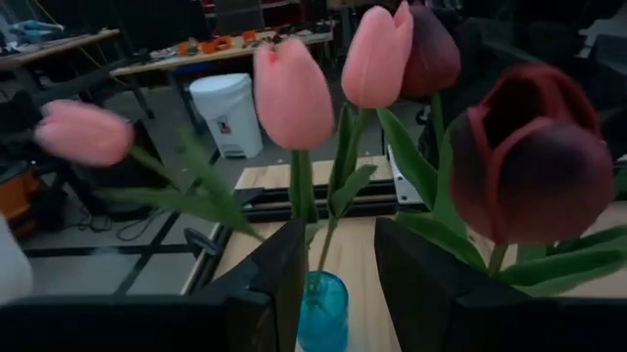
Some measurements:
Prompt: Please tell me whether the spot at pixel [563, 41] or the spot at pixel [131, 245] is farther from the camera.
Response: The spot at pixel [131, 245].

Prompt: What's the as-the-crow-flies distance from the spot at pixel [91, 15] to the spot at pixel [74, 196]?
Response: 2.09 m.

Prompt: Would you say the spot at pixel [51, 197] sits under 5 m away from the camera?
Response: Yep.

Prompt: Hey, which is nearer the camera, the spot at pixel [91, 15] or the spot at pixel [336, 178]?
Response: The spot at pixel [336, 178].

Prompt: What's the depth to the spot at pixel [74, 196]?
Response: 2.45 m.

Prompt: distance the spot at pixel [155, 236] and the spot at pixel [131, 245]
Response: 0.14 m.

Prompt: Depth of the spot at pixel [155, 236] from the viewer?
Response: 1.92 m.

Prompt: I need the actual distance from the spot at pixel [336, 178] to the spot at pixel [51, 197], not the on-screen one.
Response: 2.75 m.

